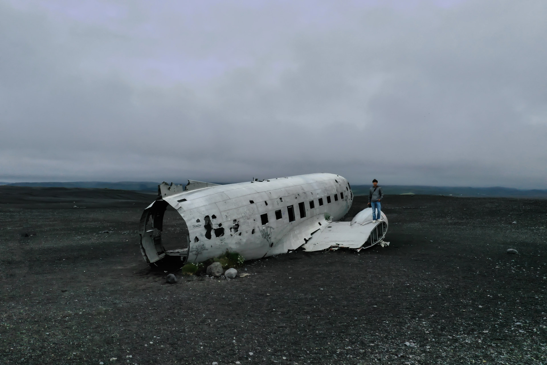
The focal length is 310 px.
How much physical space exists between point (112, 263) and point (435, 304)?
1476cm

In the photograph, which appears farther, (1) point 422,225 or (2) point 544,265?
(1) point 422,225

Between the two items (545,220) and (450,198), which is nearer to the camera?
(545,220)

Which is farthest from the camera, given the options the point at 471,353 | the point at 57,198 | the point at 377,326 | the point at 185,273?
the point at 57,198

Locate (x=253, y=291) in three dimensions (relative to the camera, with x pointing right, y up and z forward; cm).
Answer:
(-72, -399, 1139)

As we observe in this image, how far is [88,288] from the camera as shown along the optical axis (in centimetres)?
1175

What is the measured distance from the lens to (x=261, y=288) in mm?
11711

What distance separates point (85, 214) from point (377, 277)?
116 ft

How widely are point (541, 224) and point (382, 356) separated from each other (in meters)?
25.2

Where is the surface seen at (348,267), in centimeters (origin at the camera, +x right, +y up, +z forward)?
(344, -389, 1423)

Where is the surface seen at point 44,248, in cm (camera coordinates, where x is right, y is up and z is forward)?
(-1449, -416, 1972)

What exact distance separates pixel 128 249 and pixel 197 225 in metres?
9.34

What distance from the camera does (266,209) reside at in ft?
52.1

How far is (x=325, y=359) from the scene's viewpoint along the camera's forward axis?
6.99 metres

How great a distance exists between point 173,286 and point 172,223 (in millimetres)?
20567

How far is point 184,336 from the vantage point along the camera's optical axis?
7.98 m

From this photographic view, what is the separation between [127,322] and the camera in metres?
8.78

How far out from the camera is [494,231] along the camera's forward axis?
23.1 meters

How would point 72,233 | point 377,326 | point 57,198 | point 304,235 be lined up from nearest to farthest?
point 377,326 → point 304,235 → point 72,233 → point 57,198

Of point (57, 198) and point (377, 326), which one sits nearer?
point (377, 326)

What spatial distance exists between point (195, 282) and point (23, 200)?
5056 cm

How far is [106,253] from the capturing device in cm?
1852

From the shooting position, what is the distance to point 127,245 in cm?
2077
